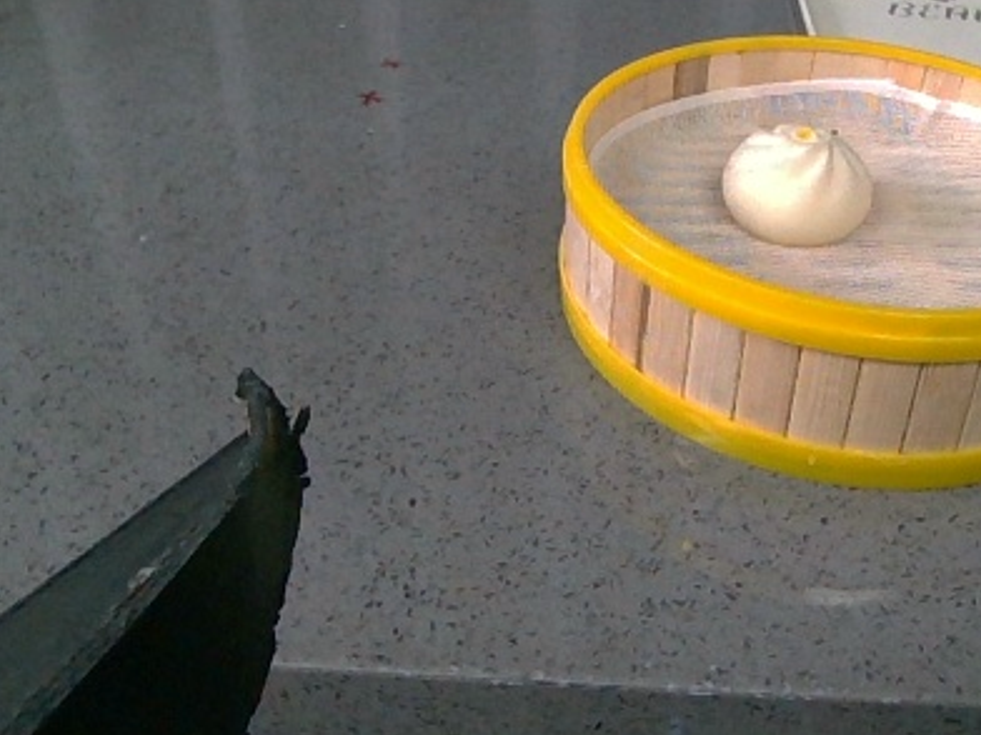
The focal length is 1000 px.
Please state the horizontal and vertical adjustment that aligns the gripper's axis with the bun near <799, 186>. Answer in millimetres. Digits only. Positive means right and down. (58, 96)
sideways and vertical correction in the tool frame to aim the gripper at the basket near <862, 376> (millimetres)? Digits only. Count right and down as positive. (63, 111)
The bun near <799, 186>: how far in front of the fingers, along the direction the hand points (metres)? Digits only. 0.252
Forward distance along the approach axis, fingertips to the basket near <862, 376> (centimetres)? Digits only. 15.7
